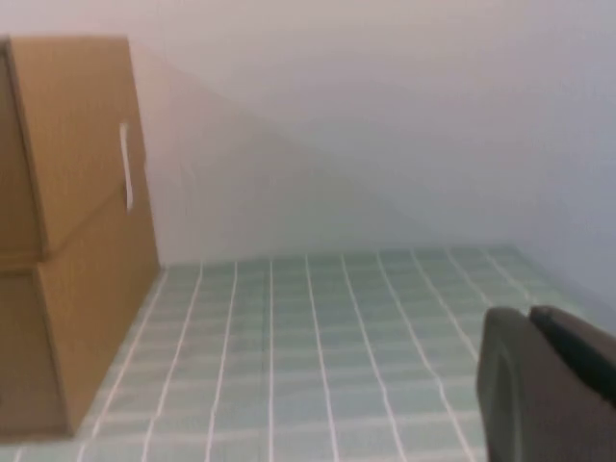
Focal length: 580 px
From the camera's point of view, which is nearer: the spot at (235, 235) or the spot at (186, 367)?
The spot at (186, 367).
Could you estimate how far the pale wall at pixel (386, 115) is from the camera? No need to be exact.
74 cm.
How far is the spot at (480, 109) from where the picture was taken? No need to be exact.
74 cm.
Compare the spot at (533, 151) with the spot at (238, 317): which one is closer to the camera?
The spot at (238, 317).
Checking: how far is the spot at (352, 444) from the pale wall at pixel (386, 115)? No need to be exact.
44 cm.
Need depth of the spot at (270, 431) from the camera. No need to be exact.
46 cm.
camera to the spot at (352, 444) distance pls
No need to be exact.
44 cm.
